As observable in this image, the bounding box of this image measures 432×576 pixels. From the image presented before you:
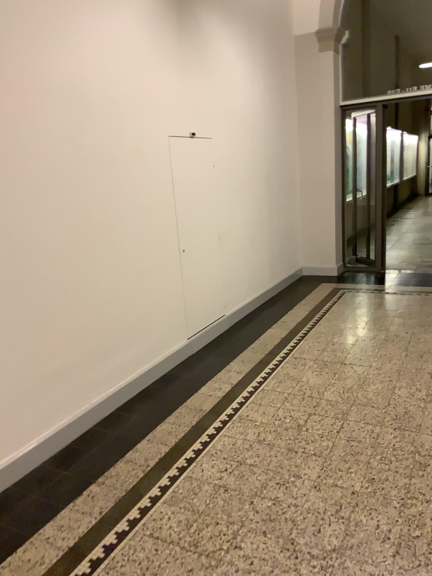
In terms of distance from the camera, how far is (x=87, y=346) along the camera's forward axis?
9.54ft

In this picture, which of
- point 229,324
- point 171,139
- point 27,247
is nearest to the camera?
point 27,247

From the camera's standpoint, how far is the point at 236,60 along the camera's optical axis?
4562mm

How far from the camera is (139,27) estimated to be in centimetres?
319

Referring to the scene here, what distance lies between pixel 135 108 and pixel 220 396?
6.58 feet

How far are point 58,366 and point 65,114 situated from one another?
4.63ft

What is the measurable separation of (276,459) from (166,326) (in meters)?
1.53

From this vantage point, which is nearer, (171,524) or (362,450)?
(171,524)

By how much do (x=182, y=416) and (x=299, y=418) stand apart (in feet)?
2.33

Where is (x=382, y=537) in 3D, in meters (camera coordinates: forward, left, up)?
(1.89, -0.66, -1.01)

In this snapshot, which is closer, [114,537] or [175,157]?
[114,537]

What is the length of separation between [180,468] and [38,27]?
2.38m

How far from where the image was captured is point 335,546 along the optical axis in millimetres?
1860

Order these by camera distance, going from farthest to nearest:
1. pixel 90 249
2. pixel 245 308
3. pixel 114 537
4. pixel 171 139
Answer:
pixel 245 308, pixel 171 139, pixel 90 249, pixel 114 537

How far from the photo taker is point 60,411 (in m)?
2.73

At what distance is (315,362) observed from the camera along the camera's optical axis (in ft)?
11.8

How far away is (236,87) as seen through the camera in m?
4.56

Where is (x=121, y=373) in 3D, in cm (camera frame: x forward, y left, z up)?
(324, 64, -62)

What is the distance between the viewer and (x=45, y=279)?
2574mm

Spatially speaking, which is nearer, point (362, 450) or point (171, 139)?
point (362, 450)

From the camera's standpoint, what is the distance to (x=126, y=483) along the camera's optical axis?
2.32m

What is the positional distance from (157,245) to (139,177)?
515 mm

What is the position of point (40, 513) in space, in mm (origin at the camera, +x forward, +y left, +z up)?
(2162, 791, -1048)
